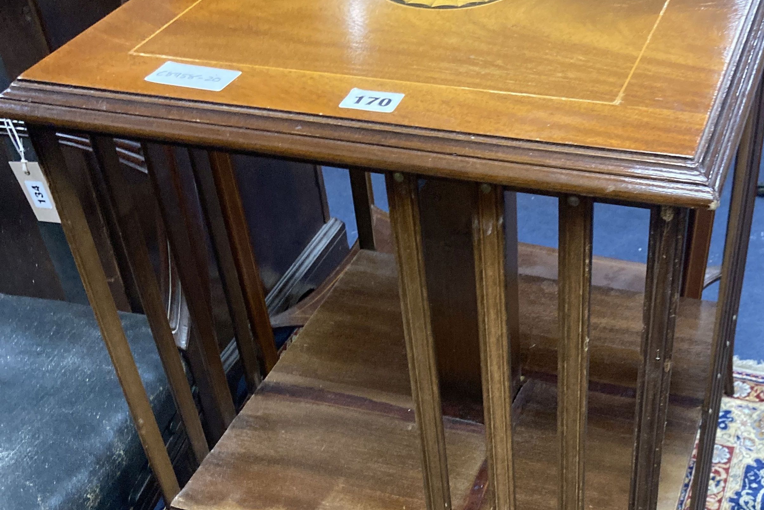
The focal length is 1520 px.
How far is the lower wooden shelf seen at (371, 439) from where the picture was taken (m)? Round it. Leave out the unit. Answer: 1.4
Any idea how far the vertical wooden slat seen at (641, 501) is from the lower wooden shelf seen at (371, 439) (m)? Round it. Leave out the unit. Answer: 0.3
